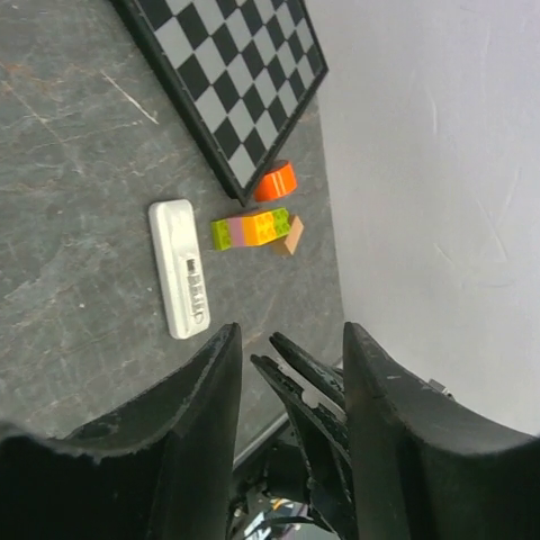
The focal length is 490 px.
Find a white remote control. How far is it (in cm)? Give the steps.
Pixel: (171, 214)
Opposite edges: (169, 202), (190, 335)
Size in the image = √((190 − 169)² + (335 − 202)²) = 135 px
Actual size ≈ 12.8 cm
Depth = focal length × actual size ÷ size in the image = 490 × 12.8 ÷ 135 = 46.5 cm
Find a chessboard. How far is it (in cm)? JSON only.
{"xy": [231, 50], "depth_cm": 52.5}
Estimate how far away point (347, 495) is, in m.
0.20
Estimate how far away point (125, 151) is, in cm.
42.8
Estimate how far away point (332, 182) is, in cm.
79.0
